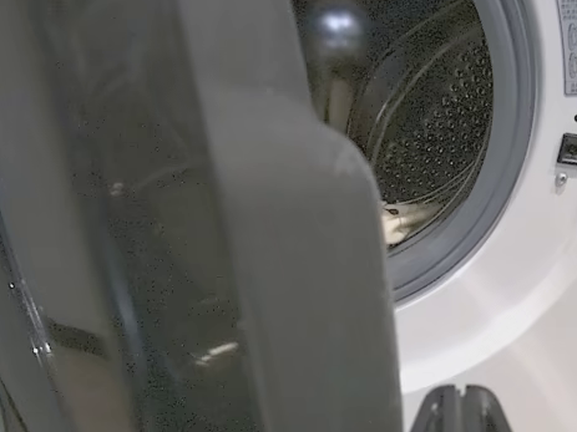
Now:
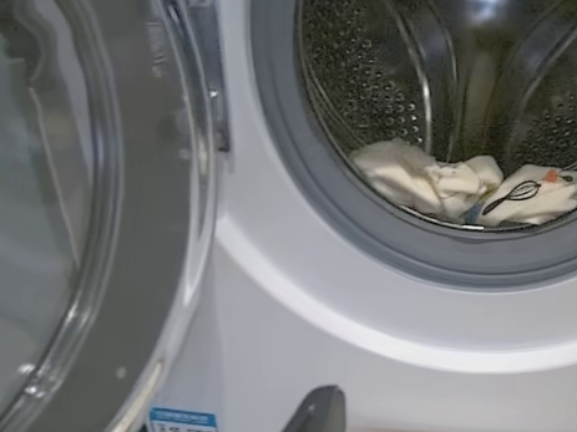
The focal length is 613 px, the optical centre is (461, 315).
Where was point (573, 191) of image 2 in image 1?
[399, 223]
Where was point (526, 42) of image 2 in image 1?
[378, 73]
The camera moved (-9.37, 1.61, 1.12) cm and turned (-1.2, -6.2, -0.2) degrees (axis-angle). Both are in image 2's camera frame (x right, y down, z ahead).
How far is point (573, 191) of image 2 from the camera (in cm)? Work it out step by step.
Same point in image 1: (399, 223)
Lens distortion: small
Without the rotation = (399, 223) rotated by (1.2, 6.2, 0.2) degrees = (466, 210)
Disparity in x = 466 − 573 = -107 px
Pixels from centre = 466 − 461 = 5 px
Depth = (focal length × move right − pixels from centre × move ahead) / disparity = (613 × (-9.37) − 5 × 1.12) / (-107) = (-5743.81 − 5.6) / (-107) = -5749.41 / (-107) = 53.7 cm
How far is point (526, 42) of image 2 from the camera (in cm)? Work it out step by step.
Same point in image 1: (378, 73)
Lens distortion: small
Without the rotation = (378, 73) rotated by (1.2, 6.2, 0.2) degrees = (445, 60)
Disparity in x = 445 − 526 = -81 px
Pixels from centre = 445 − 461 = -16 px
Depth = (focal length × move right − pixels from centre × move ahead) / disparity = (613 × (-9.37) − (-16) × 1.12) / (-81) = (-5743.81 − (-17.92)) / (-81) = -5725.89 / (-81) = 70.7 cm
